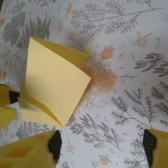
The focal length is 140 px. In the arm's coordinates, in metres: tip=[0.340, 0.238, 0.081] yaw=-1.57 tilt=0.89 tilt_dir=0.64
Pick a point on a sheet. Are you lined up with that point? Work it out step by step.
Sheet: at (54, 80)
Going straight down, the gripper lands at: (139, 128)
Error right in the picture ≈ -0.104 m
Error up in the picture ≈ 0.063 m
Picture right, in the arm's axes = (cos(yaw), sin(yaw)) = (cos(-1.57), sin(-1.57)) = (0.001, -1.000)
Picture up, in the arm's axes = (-sin(yaw), cos(yaw)) = (1.000, 0.001)
Move = error right * picture right + error up * picture up = -0.104 * (0.001, -1.000) + 0.063 * (1.000, 0.001) = (0.063, 0.104) m
Goal = tip + move = (0.340, 0.238) + (0.063, 0.104) = (0.403, 0.342) m
Length of the move = sqrt(0.063^2 + 0.104^2) = 0.122 m
Lined up (within 0.02 m)? 0.122 >= 0.02, so no
